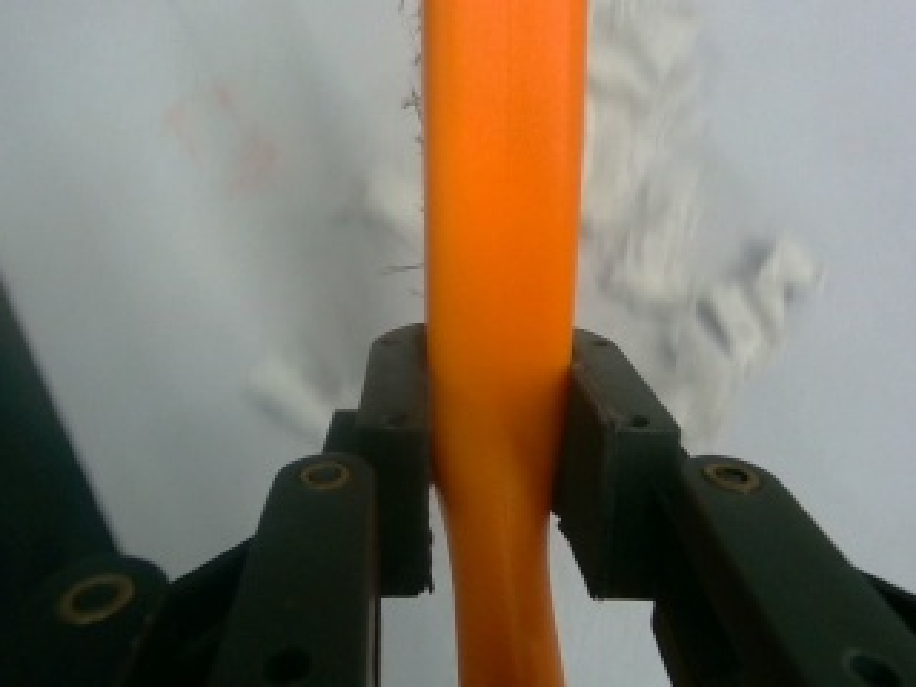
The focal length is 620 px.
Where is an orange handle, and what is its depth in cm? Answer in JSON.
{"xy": [505, 50], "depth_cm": 7.9}
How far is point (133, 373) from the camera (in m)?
0.23
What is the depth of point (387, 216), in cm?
23.9
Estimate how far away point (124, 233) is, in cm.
23.9
